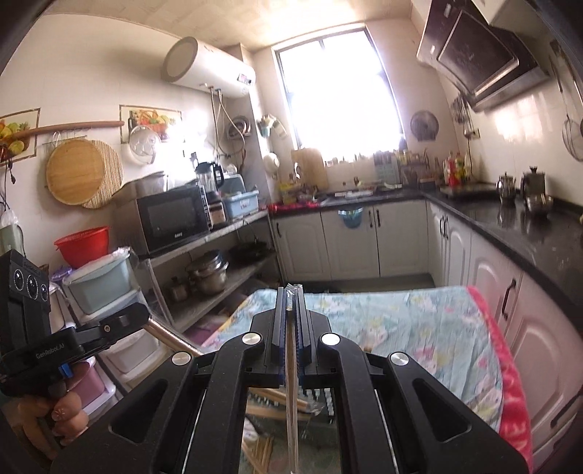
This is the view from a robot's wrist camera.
Looking through the camera, point [264, 232] is about 1.88 m away.
Of the black slotted basket at pixel [321, 397] and the pale stick at pixel [171, 339], the one nearer the lens is the pale stick.
Looking through the camera, point [269, 245] is about 1.87 m away.
For point [388, 307] versus point [197, 275], the deeper object is point [197, 275].
In camera coordinates, point [391, 193] has a depth of 1.58 m.
